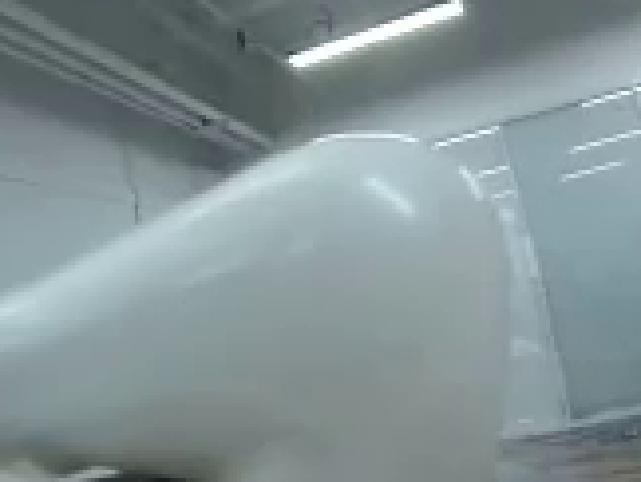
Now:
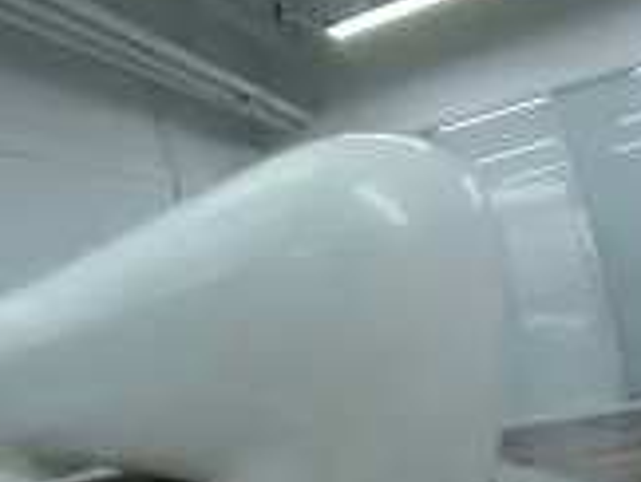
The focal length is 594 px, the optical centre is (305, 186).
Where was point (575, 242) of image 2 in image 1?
[521, 267]
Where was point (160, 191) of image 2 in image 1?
[122, 211]
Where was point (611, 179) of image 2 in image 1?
[557, 206]
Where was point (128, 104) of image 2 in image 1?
[93, 126]
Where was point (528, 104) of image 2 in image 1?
[479, 134]
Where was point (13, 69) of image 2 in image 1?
out of view
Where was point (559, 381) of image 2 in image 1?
[506, 400]
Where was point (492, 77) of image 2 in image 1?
[445, 107]
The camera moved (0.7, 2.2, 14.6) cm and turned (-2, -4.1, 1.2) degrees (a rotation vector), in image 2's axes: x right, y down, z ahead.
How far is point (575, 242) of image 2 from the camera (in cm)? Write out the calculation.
In image 1: (521, 267)
Lens distortion: too large to triangulate
Depth ≈ 406.0 cm
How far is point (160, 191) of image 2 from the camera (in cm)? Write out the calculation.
In image 1: (122, 211)
Lens distortion: small
Without the rotation = (122, 211) rotated by (2, 4.1, -1.2) degrees = (168, 193)
Shift in x = 168 − 160 = 8 px, too small to triangulate
Depth ≈ 373.6 cm
